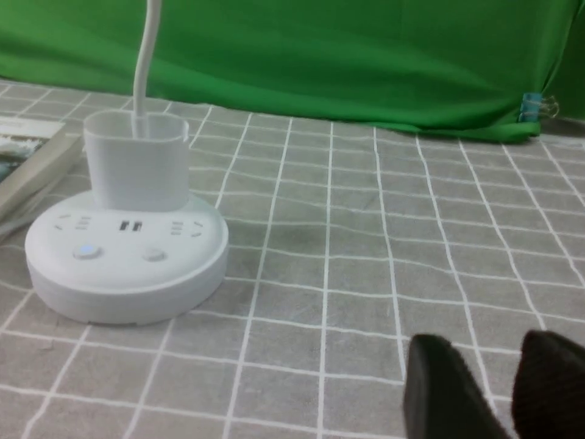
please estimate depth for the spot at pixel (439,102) 65.4 cm
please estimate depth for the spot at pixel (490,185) 56.3 cm
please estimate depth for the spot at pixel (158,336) 33.7 cm
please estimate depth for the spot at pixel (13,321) 33.2 cm
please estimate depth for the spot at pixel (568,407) 10.8 cm
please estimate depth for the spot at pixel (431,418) 9.2 cm
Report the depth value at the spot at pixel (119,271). 33.9 cm
